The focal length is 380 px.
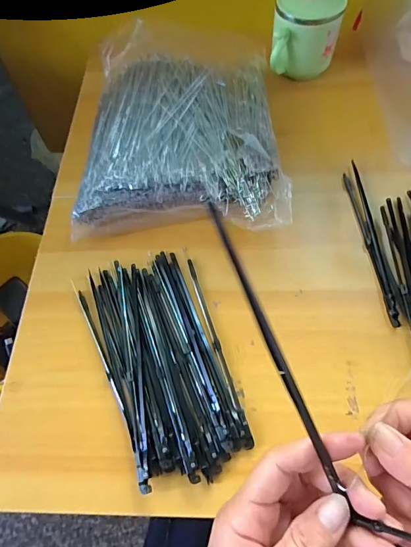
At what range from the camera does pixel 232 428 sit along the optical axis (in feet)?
0.986

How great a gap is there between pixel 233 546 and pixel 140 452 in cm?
11.4

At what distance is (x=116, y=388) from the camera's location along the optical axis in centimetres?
32.1

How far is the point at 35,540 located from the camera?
721mm

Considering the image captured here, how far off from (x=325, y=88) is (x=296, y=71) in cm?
4.5

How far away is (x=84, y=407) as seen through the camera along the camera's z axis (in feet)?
1.054

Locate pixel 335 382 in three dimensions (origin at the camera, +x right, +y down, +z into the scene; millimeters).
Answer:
(108, 91, 320)

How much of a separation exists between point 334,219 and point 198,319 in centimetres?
17.6

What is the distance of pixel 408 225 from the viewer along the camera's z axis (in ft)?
1.239

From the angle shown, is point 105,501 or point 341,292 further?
point 341,292

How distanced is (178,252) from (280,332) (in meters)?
0.126

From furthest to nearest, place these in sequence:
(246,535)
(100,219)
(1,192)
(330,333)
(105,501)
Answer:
(1,192)
(100,219)
(330,333)
(105,501)
(246,535)

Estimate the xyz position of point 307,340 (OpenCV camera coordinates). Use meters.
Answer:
(0.090, 0.060, 0.340)

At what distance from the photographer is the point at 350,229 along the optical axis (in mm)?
387

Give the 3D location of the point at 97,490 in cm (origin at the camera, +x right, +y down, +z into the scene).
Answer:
(-8.1, 16.5, 29.1)

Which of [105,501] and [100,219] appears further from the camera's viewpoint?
[100,219]

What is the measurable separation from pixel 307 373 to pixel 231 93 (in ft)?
0.967

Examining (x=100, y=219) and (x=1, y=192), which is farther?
(x=1, y=192)

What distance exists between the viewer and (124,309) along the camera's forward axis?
351 millimetres

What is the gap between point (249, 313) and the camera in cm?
35.3

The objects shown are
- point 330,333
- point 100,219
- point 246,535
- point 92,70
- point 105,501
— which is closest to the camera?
point 246,535

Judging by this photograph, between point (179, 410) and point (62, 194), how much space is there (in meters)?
0.275

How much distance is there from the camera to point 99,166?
374mm
